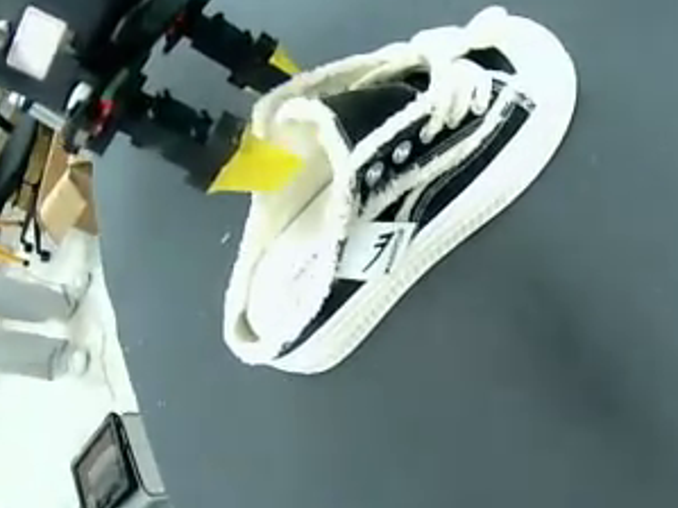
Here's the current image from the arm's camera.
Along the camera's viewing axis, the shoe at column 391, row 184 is 0.224 metres out.
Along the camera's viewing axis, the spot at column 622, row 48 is 0.277 metres out.
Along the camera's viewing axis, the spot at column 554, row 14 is 0.314 metres out.
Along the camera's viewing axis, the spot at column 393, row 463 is 0.243 metres out.
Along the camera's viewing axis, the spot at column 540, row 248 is 0.248 metres out.
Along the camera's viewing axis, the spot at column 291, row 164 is 0.232 metres out.
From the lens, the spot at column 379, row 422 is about 0.255 metres away.
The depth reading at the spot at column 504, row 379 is 0.231 metres.
